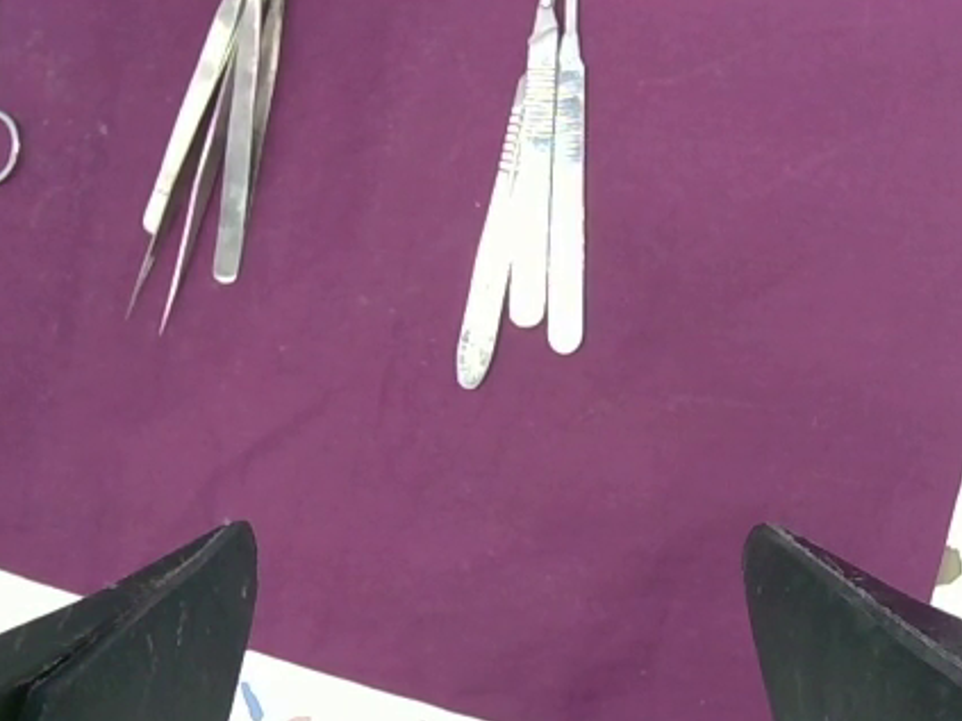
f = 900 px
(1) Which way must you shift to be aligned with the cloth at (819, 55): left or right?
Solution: right
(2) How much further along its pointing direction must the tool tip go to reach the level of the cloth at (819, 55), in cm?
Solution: 17.7
